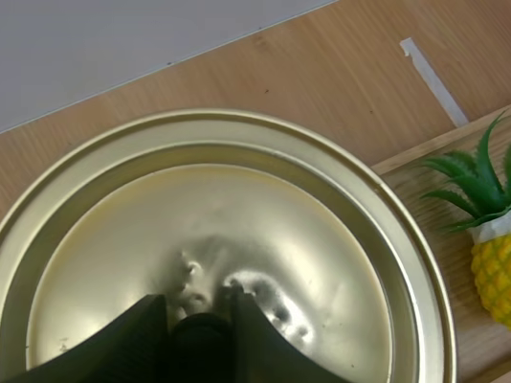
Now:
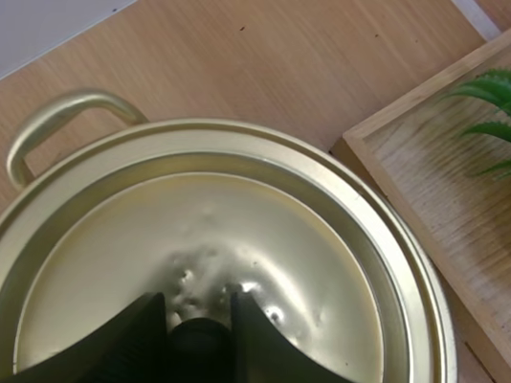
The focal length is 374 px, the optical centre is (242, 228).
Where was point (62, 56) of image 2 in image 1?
[123, 93]
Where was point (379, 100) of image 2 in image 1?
[367, 161]
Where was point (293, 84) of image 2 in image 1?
hidden
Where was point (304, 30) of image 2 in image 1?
[315, 99]
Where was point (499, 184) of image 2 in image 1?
[453, 239]
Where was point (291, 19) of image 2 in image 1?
[305, 90]
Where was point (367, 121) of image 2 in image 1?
hidden
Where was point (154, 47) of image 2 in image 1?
[195, 97]
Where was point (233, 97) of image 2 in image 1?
hidden
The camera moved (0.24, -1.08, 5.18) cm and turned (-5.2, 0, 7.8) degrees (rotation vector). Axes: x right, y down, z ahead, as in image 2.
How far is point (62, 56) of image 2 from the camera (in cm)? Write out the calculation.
Match in image 1: (123, 93)
Lens distortion: small
Corrected for the turn = (123, 93) rotated by (5.2, 0, -7.8) degrees = (99, 72)
Parallax in x = 99 − 62 = 37 px
Pixels from centre = 99 − 242 = -143 px
Depth = (focal length × move right − pixels from centre × move ahead) ÷ parallax = (374 × 0.24 − (-143) × 5.18) ÷ 37 = (89.76 − (-740.74)) ÷ 37 = 830.5 ÷ 37 = 22.4 cm
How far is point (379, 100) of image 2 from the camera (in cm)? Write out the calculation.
Match in image 1: (367, 161)
Lens distortion: small
Corrected for the turn = (367, 161) rotated by (5.2, 0, -7.8) degrees = (357, 108)
Parallax in x = 357 − 379 = -22 px
Pixels from centre = 357 − 242 = 115 px
Depth = (focal length × move right − pixels from centre × move ahead) ÷ parallax = (374 × 0.24 − 115 × 5.18) ÷ (-22) = (89.76 − 595.7) ÷ (-22) = -505.94 ÷ (-22) = 23.0 cm
